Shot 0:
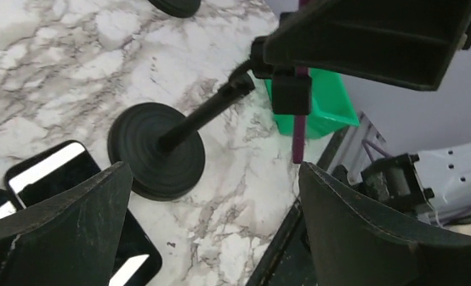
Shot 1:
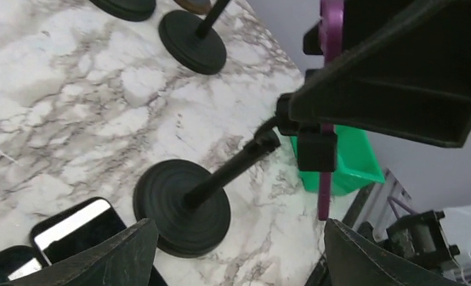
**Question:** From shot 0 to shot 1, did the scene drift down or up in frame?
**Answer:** Down.

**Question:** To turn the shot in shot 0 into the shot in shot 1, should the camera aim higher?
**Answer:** Yes.

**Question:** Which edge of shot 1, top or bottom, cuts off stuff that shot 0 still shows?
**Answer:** Bottom.

